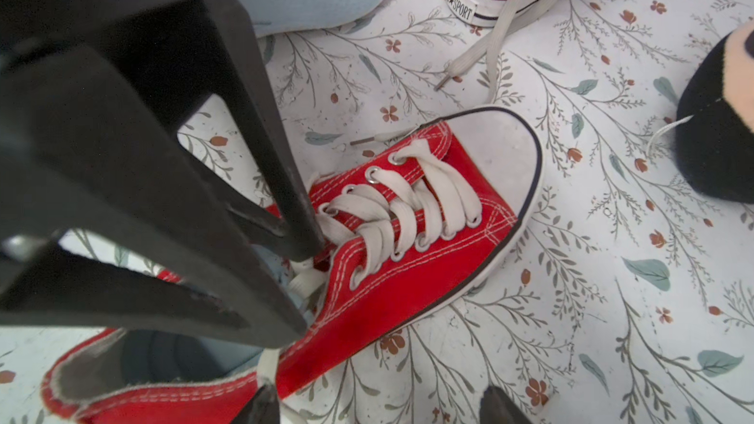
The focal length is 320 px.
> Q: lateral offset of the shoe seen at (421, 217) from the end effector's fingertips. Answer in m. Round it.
right by 0.02
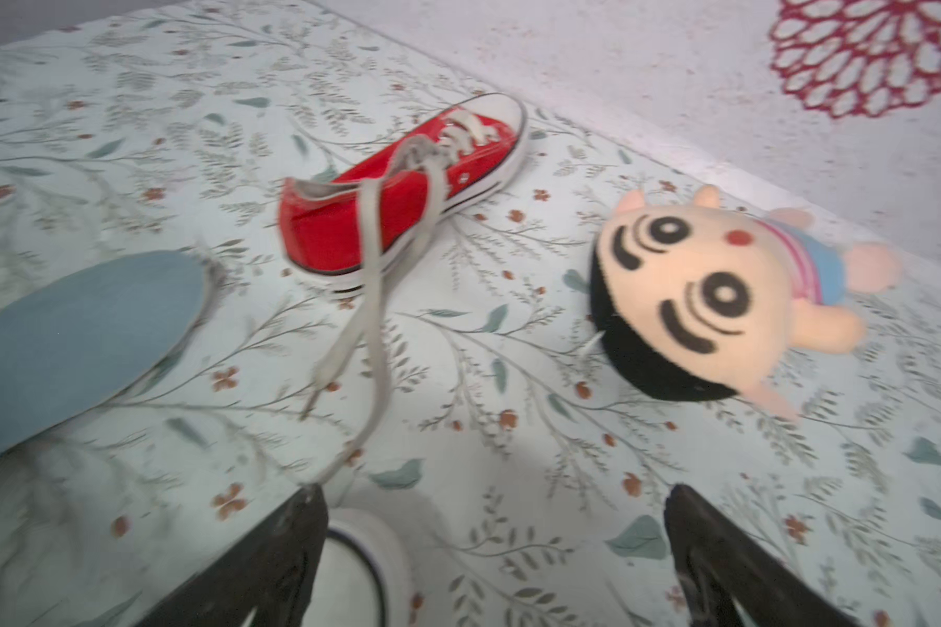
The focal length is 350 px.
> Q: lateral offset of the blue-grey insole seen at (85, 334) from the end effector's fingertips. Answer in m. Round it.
left by 0.23
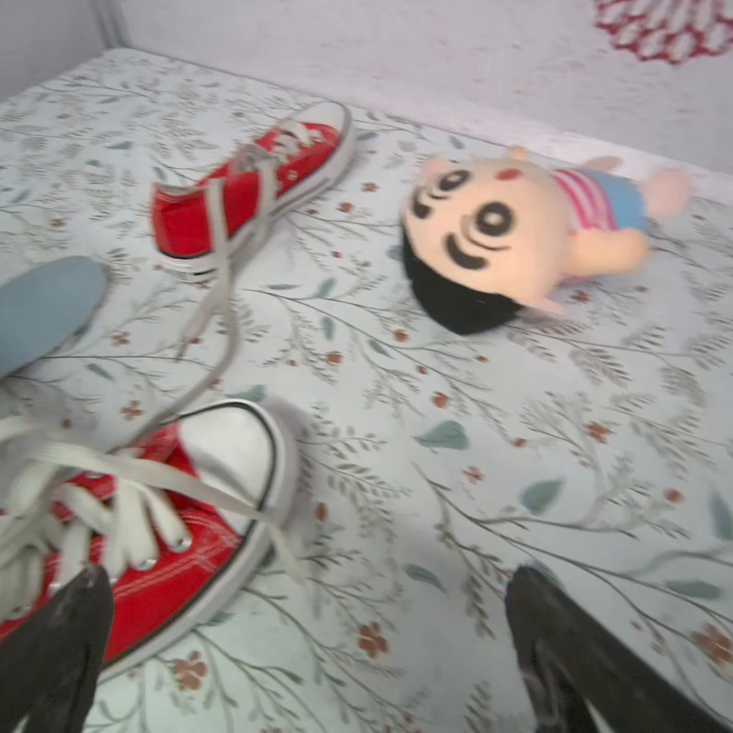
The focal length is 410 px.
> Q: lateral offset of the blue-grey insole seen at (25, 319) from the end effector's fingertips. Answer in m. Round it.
left by 0.22
